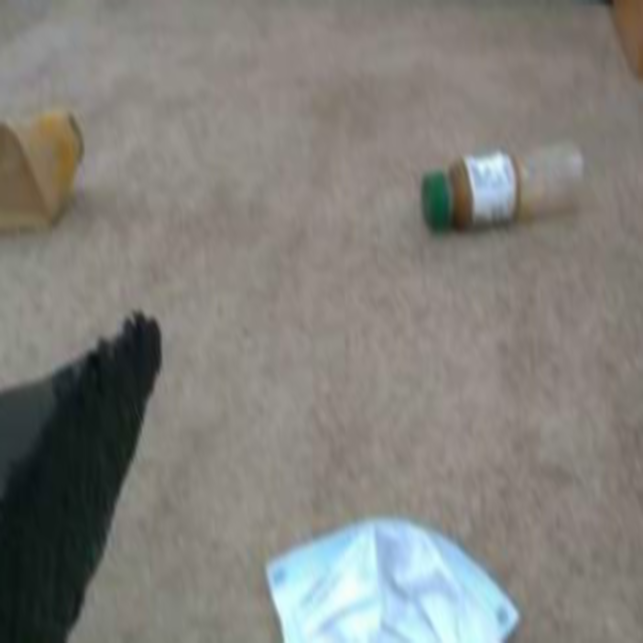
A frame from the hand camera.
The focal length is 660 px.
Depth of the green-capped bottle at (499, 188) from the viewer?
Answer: I'd say 64.2 cm.
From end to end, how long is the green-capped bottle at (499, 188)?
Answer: About 17.3 cm, I think.
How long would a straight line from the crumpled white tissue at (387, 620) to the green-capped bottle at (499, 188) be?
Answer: Close to 37.6 cm.
